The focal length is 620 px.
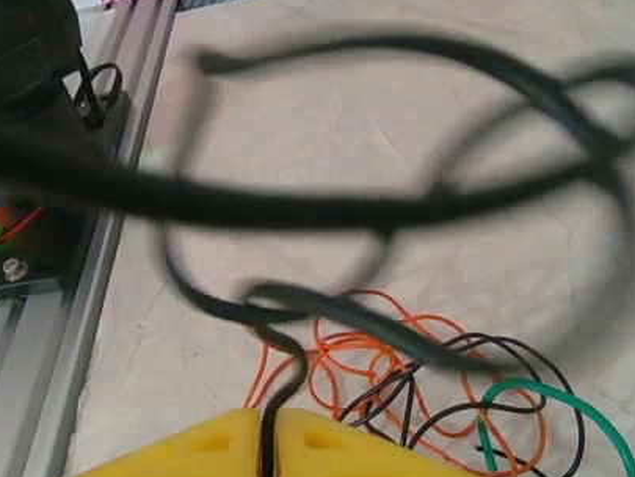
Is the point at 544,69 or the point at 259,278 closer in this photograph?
the point at 259,278

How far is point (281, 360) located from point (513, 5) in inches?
13.33

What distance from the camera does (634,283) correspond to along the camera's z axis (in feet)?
0.900

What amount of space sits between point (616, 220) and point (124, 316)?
242 mm

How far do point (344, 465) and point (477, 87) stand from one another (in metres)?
0.359

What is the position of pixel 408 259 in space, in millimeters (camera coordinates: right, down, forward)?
(43, 10, 303)

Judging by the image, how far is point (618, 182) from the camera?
1.042 ft

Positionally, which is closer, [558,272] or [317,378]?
[317,378]

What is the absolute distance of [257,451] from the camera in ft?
0.257

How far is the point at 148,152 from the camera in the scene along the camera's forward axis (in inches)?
16.12

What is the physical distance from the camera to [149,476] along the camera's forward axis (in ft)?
0.232

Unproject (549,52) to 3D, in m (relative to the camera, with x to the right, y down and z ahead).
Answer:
(0.151, -0.122, 0.411)

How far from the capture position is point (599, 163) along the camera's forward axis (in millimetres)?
329

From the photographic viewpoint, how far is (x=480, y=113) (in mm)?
378

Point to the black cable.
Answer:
[392,209]

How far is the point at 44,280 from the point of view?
0.323 metres

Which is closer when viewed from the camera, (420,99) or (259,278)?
(259,278)

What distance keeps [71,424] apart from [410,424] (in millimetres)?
149
